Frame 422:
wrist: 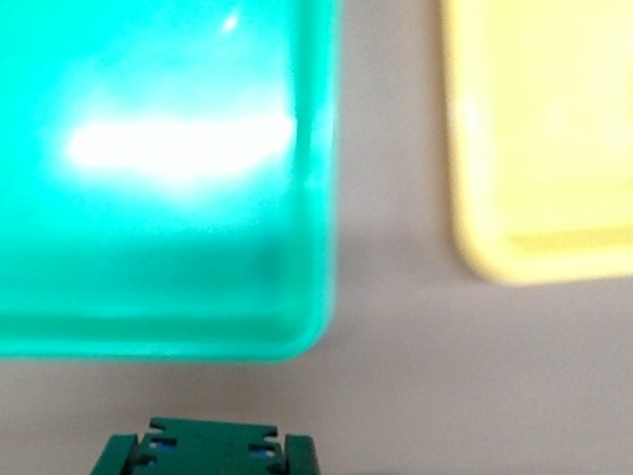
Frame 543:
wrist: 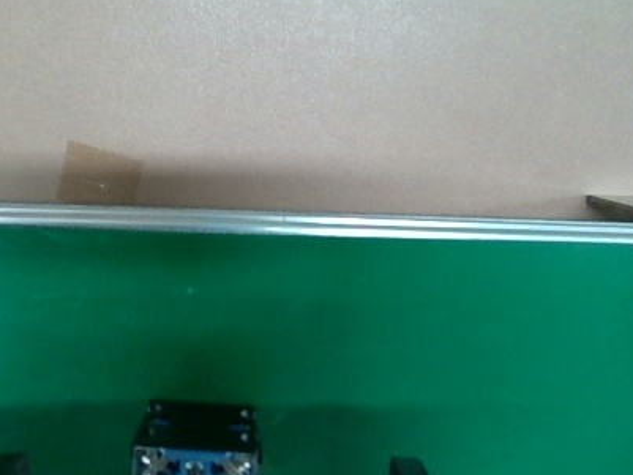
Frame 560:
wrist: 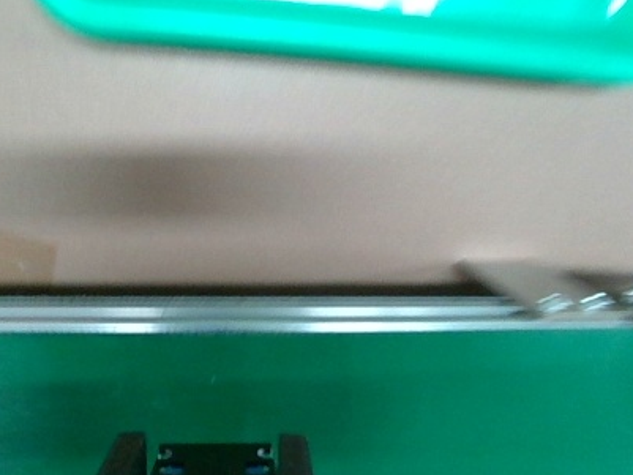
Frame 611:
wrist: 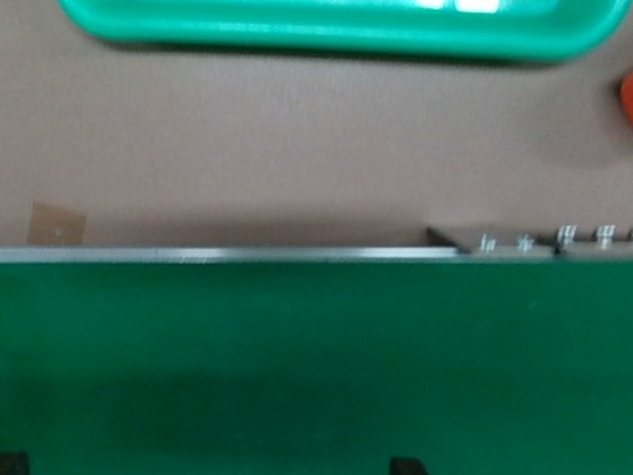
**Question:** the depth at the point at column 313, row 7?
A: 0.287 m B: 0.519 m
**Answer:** A

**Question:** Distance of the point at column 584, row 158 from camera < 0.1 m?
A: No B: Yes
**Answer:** A

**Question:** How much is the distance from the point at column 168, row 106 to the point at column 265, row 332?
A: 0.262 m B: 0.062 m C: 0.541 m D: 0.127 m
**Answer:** D

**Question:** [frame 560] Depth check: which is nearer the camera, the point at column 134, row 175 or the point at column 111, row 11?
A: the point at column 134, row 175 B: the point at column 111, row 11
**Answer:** B

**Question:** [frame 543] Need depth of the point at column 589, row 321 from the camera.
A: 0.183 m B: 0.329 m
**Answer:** A

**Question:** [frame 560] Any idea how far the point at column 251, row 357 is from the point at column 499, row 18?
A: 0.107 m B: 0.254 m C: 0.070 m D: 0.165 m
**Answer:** D

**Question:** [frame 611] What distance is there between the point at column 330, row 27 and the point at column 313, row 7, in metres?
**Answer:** 0.025 m.

